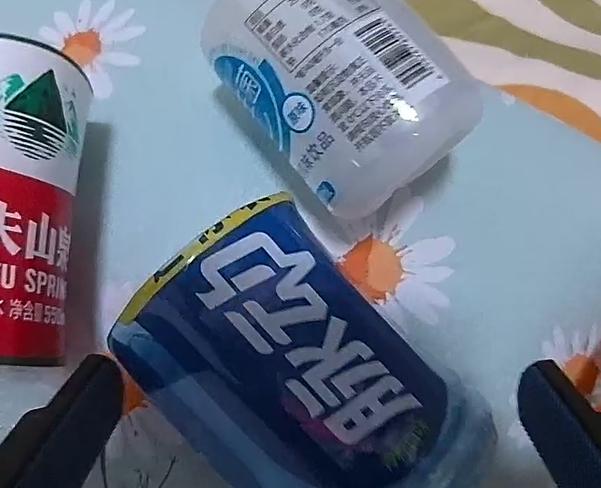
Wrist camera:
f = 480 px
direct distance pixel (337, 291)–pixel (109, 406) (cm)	6.0
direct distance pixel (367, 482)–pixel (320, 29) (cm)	11.0
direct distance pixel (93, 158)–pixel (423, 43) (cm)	12.1
